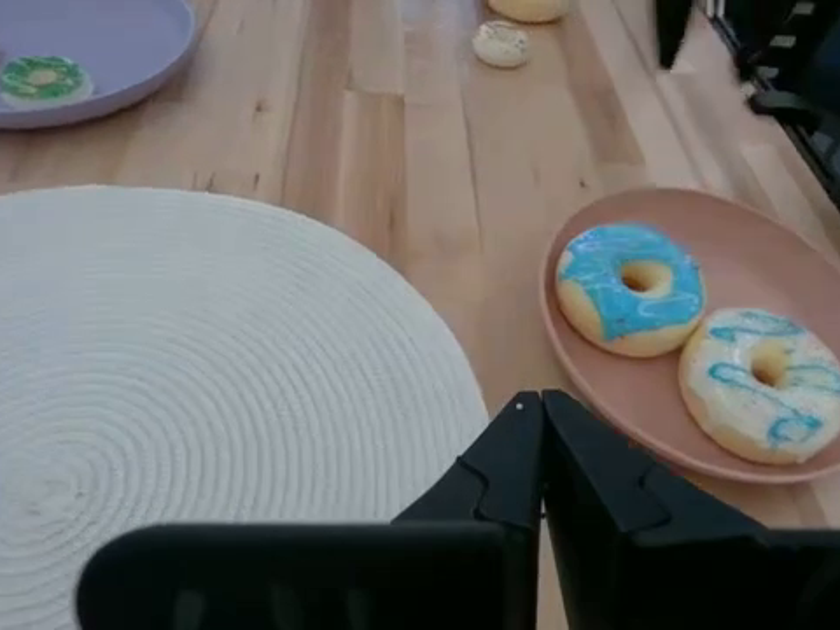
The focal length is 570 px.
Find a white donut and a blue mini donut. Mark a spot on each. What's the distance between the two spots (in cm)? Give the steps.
White donut: at (762, 375), depth ≈ 28.6 cm
Blue mini donut: at (630, 277), depth ≈ 30.9 cm
Offset across the image ≈ 8.0 cm
Depth offset = 30.9 − 28.6 = 2.3 cm
Total distance = √(offset across the image² + depth offset²) = √(8.0² + 2.3²) = 8.3 cm
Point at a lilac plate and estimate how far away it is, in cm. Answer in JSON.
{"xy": [128, 37], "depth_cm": 41.1}
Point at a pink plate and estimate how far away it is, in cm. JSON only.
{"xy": [765, 272], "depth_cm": 35.8}
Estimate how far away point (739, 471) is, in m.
0.245
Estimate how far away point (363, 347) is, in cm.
28.7
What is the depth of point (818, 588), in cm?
3.6
